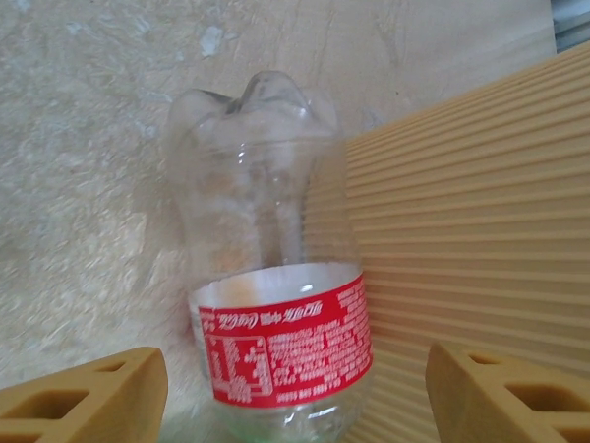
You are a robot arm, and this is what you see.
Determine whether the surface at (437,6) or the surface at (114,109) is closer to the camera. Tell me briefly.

The surface at (114,109).

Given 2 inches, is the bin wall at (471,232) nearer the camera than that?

No.

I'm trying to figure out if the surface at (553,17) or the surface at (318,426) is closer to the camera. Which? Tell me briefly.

The surface at (318,426), I think.

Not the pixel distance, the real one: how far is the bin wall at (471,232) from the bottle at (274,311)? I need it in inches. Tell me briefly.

2.5 inches

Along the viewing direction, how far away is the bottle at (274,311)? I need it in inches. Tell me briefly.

4.3 inches from the camera.

